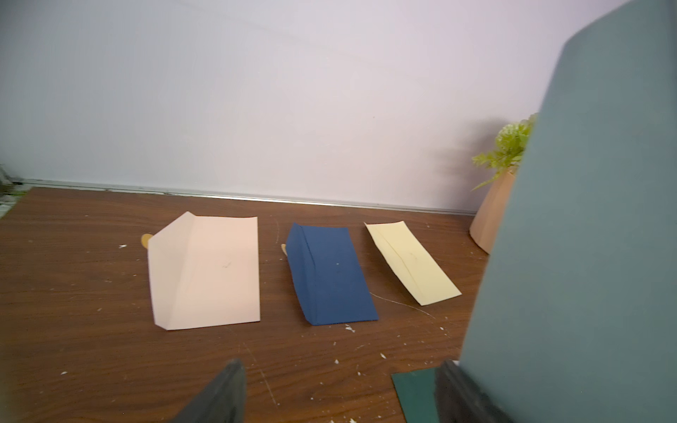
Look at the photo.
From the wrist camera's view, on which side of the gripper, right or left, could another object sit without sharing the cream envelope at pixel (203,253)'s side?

right

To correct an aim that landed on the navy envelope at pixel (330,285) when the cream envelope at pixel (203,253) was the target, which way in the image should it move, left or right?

left

